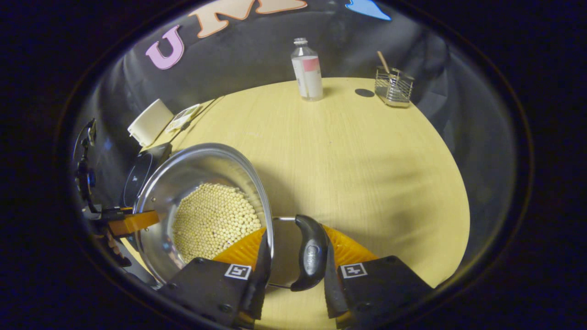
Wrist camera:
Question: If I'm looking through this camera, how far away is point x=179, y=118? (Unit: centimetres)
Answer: That's 44.6 centimeters.

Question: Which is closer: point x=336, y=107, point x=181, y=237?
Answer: Closer: point x=181, y=237

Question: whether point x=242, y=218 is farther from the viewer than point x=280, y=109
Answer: Nope

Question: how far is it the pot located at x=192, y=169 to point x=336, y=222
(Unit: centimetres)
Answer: Straight line: 24.1 centimeters.

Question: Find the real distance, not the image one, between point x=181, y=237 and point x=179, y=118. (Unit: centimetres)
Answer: Best guess: 55.4 centimeters.

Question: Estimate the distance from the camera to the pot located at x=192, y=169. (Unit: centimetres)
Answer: Roughly 20.3 centimeters from the viewpoint.

